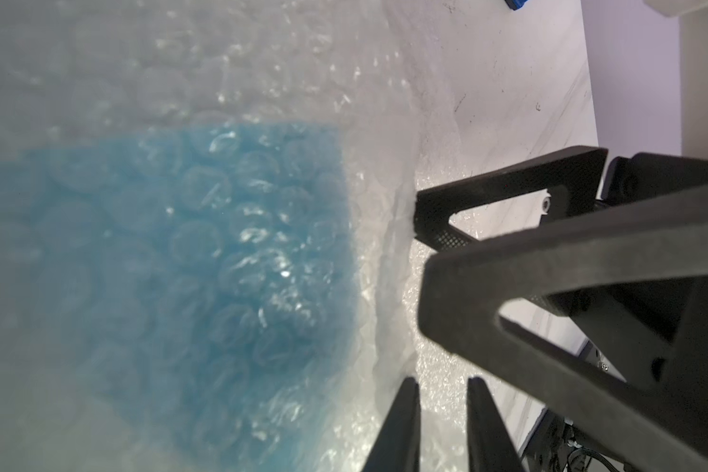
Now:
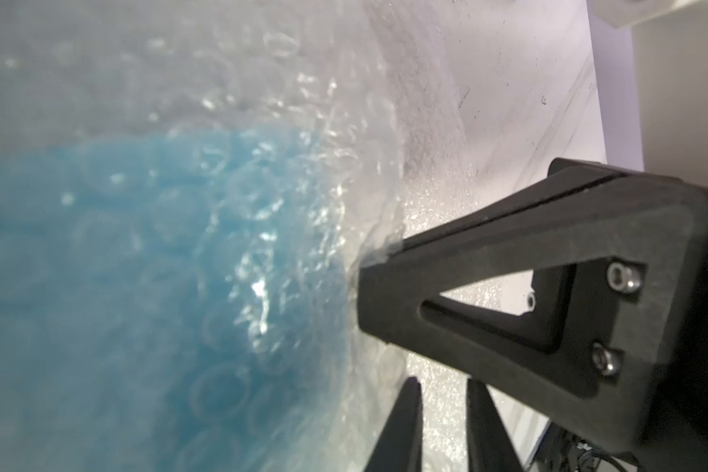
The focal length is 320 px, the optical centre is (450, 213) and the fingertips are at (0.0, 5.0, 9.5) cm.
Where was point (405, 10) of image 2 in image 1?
[404, 20]
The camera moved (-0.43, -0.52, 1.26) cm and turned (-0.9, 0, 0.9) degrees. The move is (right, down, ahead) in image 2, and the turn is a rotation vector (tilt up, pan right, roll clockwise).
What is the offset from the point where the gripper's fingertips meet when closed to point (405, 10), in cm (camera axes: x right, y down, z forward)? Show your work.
Match in image 1: (404, 20)
Lens distortion: small
Corrected for the turn = (404, 20) rotated by (0.9, 0, -0.9) degrees = (400, 14)
Parallax in x = 400 - 405 = -5 px, too small to triangulate
Depth ≈ 20.8 cm
Right of the camera ≈ -2.9 cm
Down from the camera ≈ -12.4 cm
From the fingertips = (right, down, depth) - fingertips = (-2.9, -12.4, 20.8) - (0.0, 5.0, 9.5) = (-2.9, -17.4, 11.3) cm
Would the fingertips close on that exact spot? no
